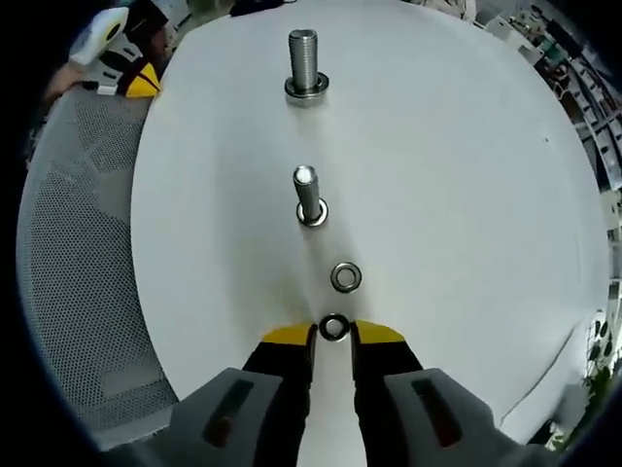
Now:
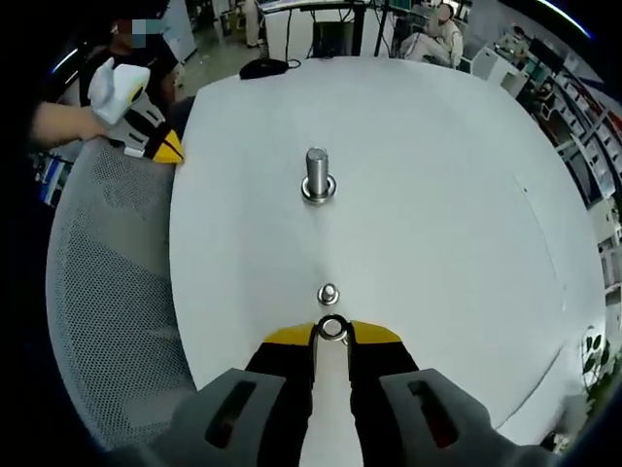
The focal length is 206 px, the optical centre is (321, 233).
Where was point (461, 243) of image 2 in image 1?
[489, 176]
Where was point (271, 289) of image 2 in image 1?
[238, 214]
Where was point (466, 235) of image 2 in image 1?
[493, 168]
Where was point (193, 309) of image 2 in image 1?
[149, 250]
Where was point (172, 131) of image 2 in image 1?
[149, 64]
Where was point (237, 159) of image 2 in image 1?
[216, 78]
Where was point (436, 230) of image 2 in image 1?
[460, 153]
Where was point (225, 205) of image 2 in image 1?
[196, 123]
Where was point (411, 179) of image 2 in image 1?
[425, 96]
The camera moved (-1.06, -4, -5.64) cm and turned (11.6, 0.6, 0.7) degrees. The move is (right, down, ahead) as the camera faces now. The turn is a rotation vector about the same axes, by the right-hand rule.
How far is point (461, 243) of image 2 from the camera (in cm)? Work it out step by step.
In image 1: (489, 176)
Lens distortion: too large to triangulate
Depth by eye ≈ 21.1 cm
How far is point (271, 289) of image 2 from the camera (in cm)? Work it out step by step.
In image 1: (238, 214)
Lens distortion: small
Without the rotation = (238, 214) rotated by (-11.6, -0.6, -0.7) degrees = (235, 257)
Parallax in x = 235 − 271 = -36 px
Pixels from centre = 235 − 321 = -86 px
Depth = (focal length × move right − pixels from centre × move ahead) / parallax = (206 × (-1.06) − (-86) × (-5.64)) / (-36) = (-218.36 − 485.04) / (-36) = -703.4 / (-36) = 19.5 cm
